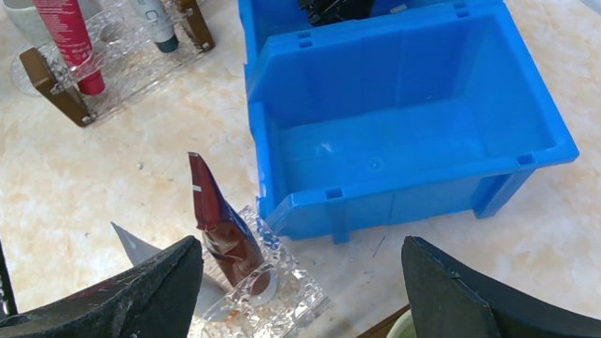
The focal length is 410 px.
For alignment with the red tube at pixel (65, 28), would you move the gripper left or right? Left.
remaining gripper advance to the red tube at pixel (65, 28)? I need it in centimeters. 30.2 cm.
